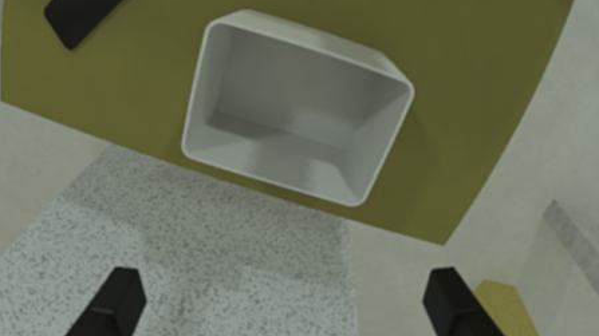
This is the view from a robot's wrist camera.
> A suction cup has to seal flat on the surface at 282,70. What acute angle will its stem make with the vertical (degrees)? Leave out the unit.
0
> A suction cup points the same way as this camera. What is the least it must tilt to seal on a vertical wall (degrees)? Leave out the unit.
61
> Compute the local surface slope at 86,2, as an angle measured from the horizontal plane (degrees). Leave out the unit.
0
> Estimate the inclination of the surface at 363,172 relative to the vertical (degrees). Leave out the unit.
0
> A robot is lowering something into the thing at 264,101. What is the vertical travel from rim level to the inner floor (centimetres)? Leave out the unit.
11.6
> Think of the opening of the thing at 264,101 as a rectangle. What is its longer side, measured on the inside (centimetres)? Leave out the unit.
16.9
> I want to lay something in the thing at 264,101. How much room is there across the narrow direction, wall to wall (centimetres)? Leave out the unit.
12.2
